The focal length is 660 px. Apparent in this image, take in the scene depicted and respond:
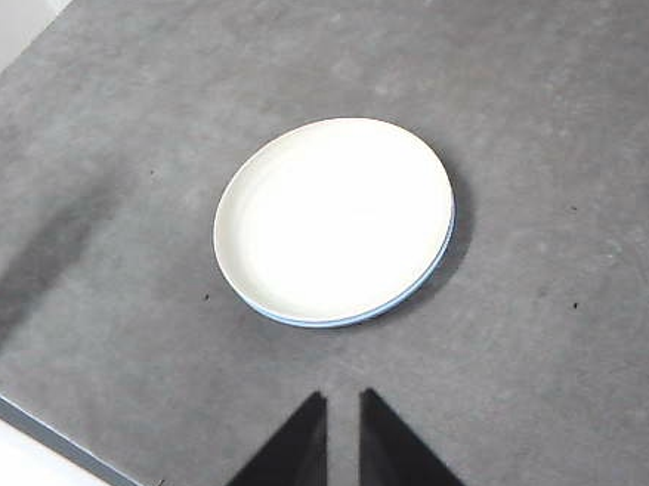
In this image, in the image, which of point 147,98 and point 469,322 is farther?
point 147,98

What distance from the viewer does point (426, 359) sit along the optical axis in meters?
0.49

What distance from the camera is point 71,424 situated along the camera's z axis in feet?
1.79

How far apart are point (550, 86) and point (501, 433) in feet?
1.06

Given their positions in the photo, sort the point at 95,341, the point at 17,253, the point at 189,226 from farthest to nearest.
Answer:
the point at 17,253 → the point at 189,226 → the point at 95,341

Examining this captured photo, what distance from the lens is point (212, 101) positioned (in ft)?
2.37

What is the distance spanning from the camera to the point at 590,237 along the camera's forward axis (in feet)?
1.66

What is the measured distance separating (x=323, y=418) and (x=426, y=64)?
1.919ft

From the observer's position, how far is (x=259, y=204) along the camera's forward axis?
23.43 inches

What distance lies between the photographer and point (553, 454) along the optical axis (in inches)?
16.82

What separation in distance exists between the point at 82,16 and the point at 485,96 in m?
0.56

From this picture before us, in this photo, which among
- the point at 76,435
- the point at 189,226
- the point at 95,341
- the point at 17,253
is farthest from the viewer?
the point at 17,253

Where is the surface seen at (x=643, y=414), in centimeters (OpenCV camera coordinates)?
(20.6, 11.1, 42.5)

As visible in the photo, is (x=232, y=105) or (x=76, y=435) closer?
(x=76, y=435)

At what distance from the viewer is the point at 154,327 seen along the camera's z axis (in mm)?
577

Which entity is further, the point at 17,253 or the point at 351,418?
the point at 17,253

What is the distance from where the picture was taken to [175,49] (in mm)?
792

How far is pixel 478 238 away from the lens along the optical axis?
1.749 ft

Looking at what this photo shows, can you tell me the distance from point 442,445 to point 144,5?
676 millimetres

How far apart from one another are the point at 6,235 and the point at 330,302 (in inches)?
14.78

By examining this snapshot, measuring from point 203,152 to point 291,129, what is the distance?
95 mm

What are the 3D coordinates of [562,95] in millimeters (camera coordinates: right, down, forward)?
(211, -131, 590)

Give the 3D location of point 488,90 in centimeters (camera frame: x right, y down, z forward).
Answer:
(15.2, -14.1, 61.8)
